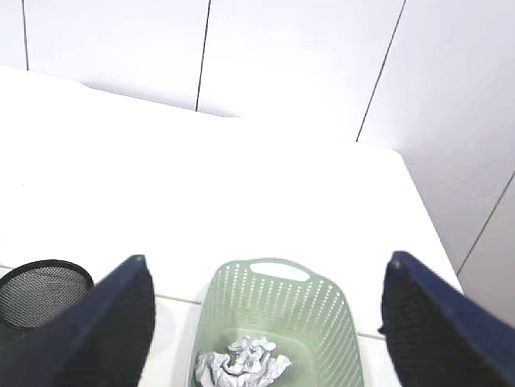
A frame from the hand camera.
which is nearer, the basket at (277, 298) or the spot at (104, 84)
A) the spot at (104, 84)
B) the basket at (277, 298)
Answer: B
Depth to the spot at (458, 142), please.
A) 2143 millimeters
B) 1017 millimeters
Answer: B
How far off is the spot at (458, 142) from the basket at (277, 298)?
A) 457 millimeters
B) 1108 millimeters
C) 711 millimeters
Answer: C
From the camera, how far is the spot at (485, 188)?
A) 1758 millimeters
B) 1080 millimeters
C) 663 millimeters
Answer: B
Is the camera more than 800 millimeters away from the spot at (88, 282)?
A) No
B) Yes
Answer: A
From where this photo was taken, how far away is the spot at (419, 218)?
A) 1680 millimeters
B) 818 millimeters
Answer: B
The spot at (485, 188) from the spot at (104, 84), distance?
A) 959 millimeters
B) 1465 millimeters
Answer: A
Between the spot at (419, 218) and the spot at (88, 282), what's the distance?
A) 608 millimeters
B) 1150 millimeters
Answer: A
